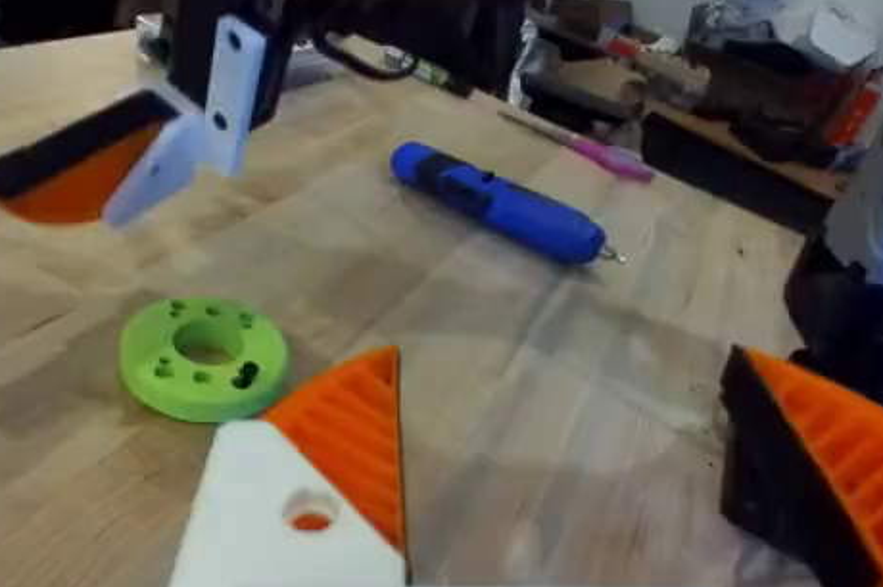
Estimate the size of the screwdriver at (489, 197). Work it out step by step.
Actual size ~ 23.5 cm
Edges: (396, 150), (619, 262)
Apparent size = sqrt((619 - 396)**2 + (262 - 150)**2) = 250 px
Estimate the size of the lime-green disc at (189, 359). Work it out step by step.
Actual size ~ 8.5 cm
Edges: (121, 359), (286, 359)
Apparent size = 286 - 121 = 165 px
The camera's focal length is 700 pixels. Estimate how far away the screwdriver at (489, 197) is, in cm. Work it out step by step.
Distance from the camera = focal length * actual size / apparent size = 700 * 23.5 / 250 = 65.8 cm
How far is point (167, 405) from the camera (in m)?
0.353
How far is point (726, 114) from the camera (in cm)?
192.6
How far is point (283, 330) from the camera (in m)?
0.441
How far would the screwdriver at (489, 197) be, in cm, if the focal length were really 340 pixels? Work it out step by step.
Distance from the camera = focal length * actual size / apparent size = 340 * 23.5 / 250 = 32.0 cm
